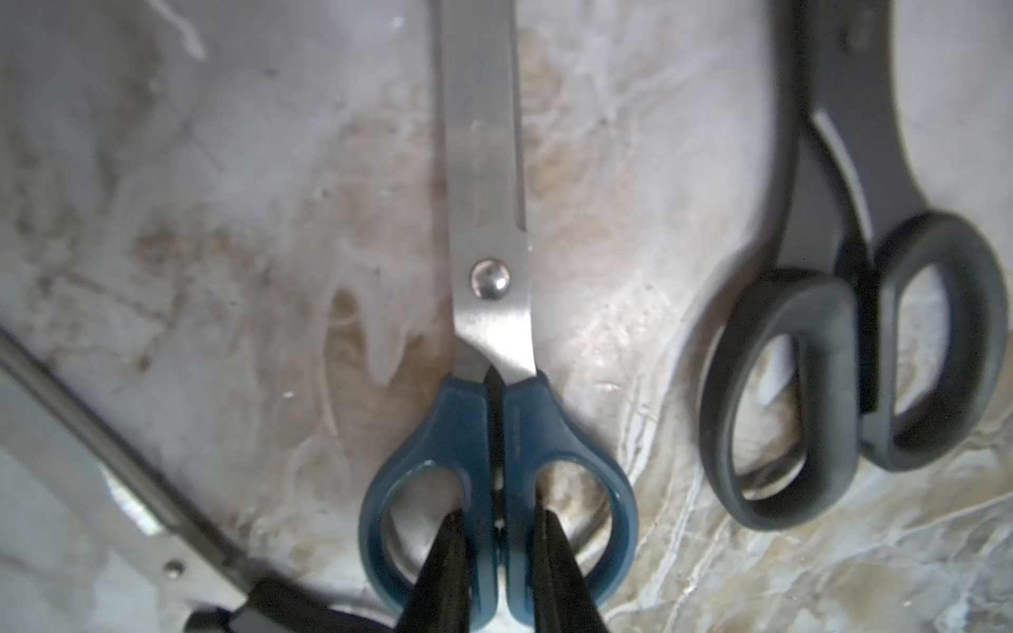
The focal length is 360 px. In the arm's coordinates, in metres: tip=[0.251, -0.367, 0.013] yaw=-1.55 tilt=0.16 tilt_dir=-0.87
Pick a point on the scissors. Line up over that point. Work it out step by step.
Scissors: at (472, 150)
Spot straight below the gripper: (501, 525)
Gap right in the picture ≈ -0.005 m
Gap up in the picture ≈ 0.086 m
Picture right, in the arm's axes = (cos(yaw), sin(yaw)) = (cos(-1.55), sin(-1.55)) = (0.021, -1.000)
Picture up, in the arm's axes = (-sin(yaw), cos(yaw)) = (1.000, 0.021)
Move = gap right × picture right + gap up × picture up = -0.005 × (0.021, -1.000) + 0.086 × (1.000, 0.021) = (0.086, 0.007) m
New position = tip + move = (0.251, -0.367) + (0.086, 0.007) = (0.337, -0.360) m
Distance to move = √(0.086² + 0.007²) = 0.086 m
Lined up already (within 0.02 m)? 0.086 ≥ 0.02, so no
